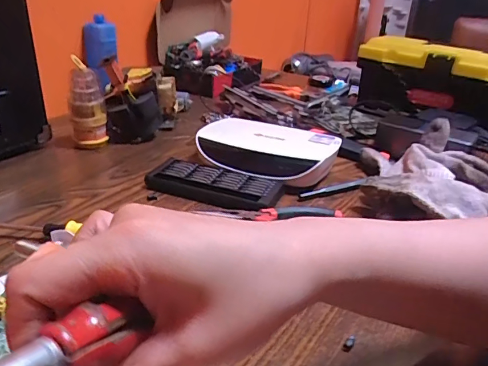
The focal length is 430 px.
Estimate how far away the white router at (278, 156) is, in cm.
58.3
